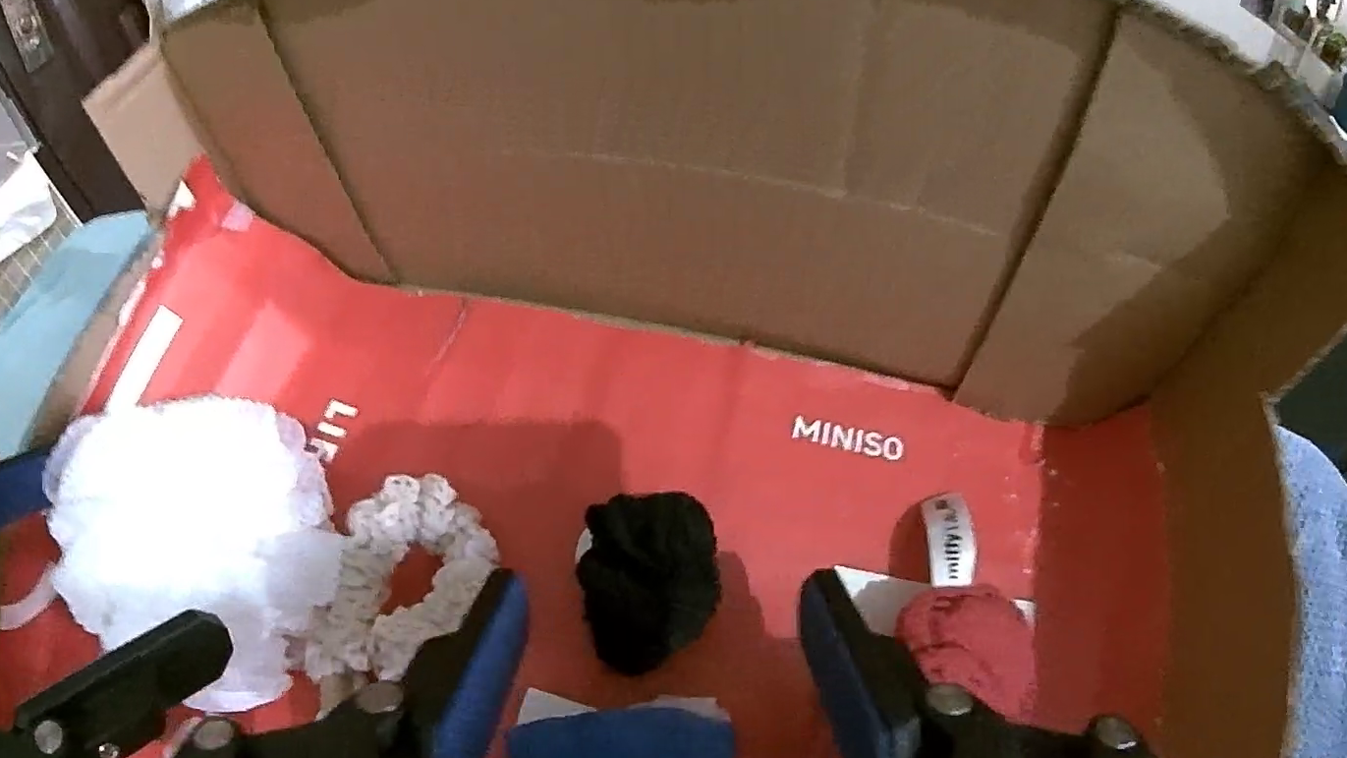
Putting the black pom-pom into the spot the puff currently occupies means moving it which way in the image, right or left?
Left.
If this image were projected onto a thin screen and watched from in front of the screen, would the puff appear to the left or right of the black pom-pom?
Left.
